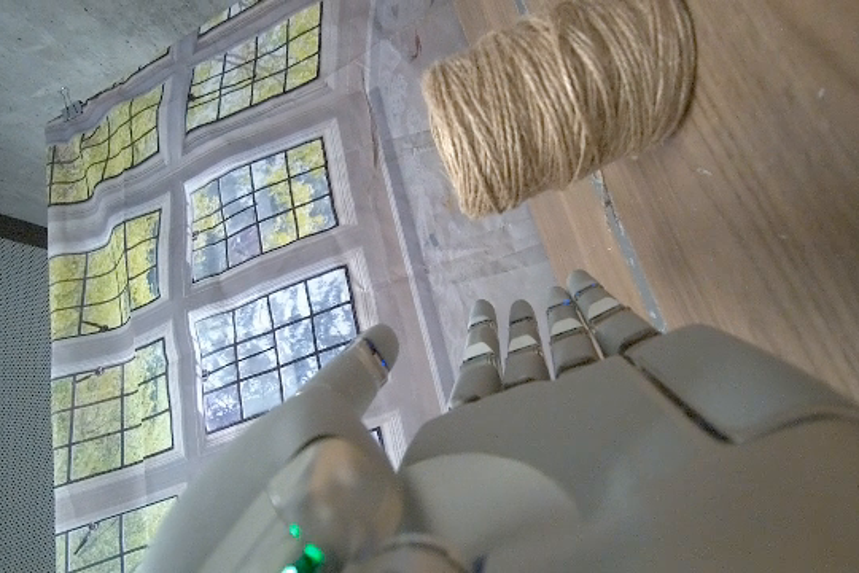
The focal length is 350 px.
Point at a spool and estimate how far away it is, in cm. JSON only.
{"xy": [567, 96], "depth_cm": 13.8}
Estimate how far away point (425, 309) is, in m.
0.524
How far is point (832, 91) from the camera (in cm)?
9.8
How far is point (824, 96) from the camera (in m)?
0.100
